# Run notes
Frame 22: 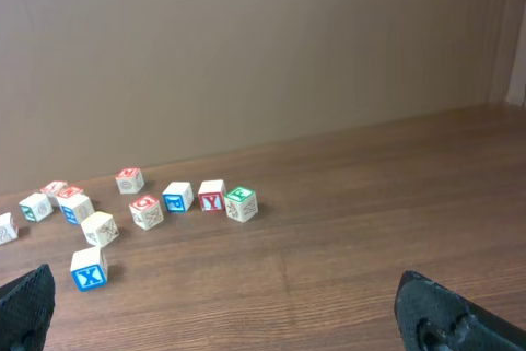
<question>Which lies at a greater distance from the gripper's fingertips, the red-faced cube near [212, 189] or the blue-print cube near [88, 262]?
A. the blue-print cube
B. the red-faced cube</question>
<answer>B</answer>
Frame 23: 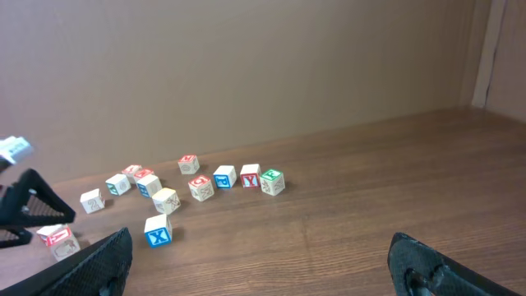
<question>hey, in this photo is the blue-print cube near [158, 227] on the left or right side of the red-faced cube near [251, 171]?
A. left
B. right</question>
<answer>A</answer>
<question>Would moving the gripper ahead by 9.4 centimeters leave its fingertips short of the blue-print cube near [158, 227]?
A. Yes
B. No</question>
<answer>A</answer>
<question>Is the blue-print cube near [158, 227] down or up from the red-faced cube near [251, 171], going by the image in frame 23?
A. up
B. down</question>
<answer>B</answer>
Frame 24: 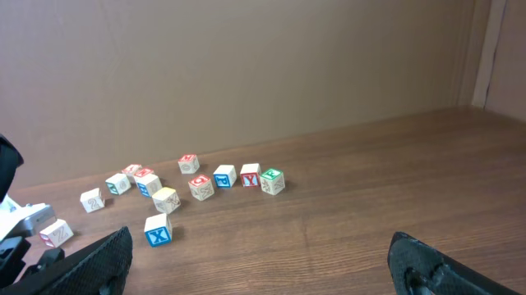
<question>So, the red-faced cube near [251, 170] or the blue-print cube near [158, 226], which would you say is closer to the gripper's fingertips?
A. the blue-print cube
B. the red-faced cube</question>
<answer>A</answer>
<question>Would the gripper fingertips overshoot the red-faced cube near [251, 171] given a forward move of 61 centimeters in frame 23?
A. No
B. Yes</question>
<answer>B</answer>
